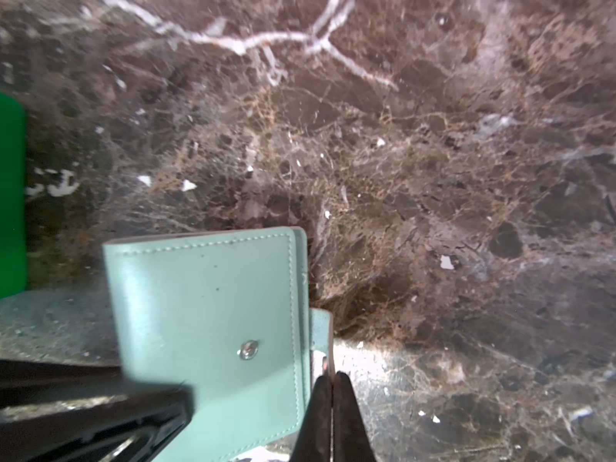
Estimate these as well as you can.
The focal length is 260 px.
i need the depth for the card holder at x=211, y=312 Estimated at 11.3 centimetres.
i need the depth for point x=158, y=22 Estimated at 16.1 centimetres.
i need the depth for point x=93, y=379 Estimated at 11.0 centimetres.
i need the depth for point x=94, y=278 Estimated at 17.4 centimetres.
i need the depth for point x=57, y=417 Estimated at 9.0 centimetres.
